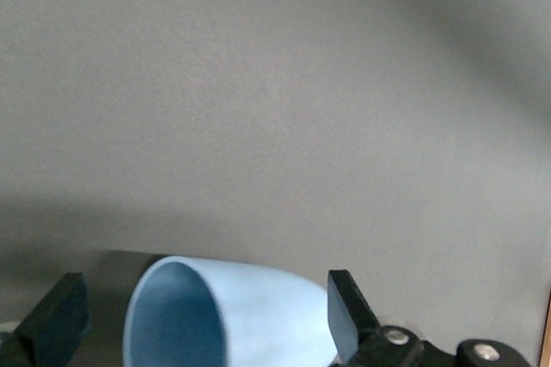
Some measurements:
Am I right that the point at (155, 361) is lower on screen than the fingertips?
yes
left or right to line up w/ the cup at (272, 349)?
right
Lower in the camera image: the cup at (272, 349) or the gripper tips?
the cup at (272, 349)
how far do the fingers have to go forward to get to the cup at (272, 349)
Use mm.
16
